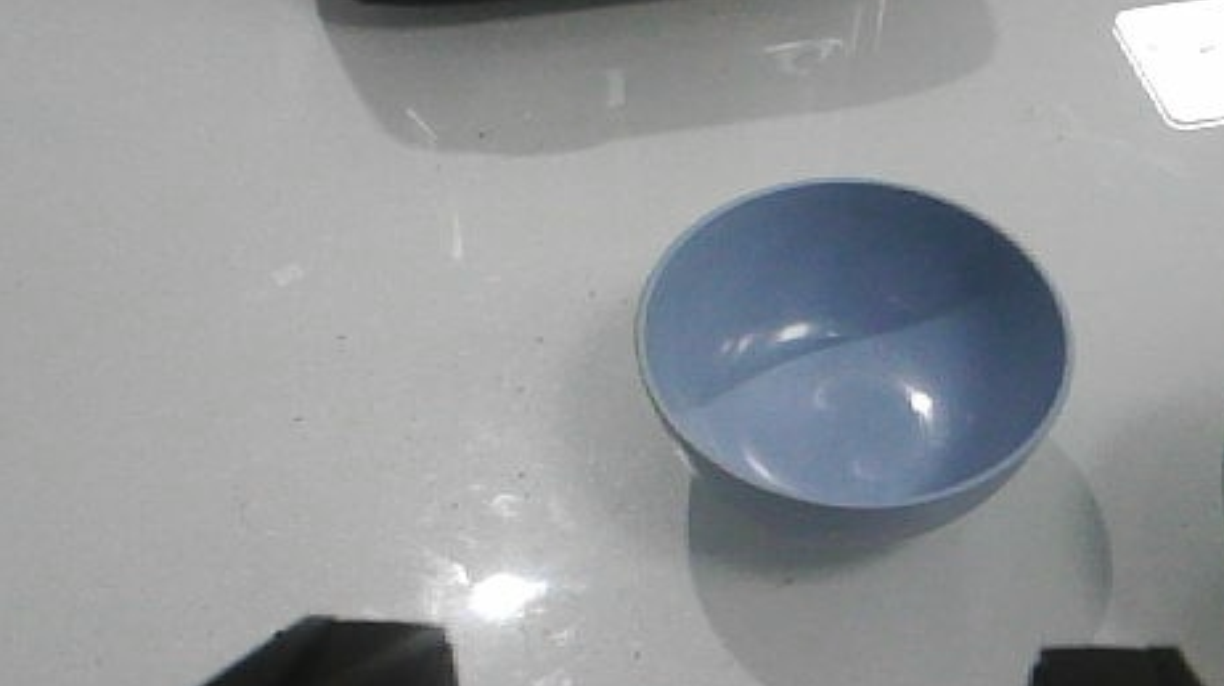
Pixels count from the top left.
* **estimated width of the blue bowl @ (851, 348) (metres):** 0.131
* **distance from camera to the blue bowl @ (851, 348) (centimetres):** 45.8
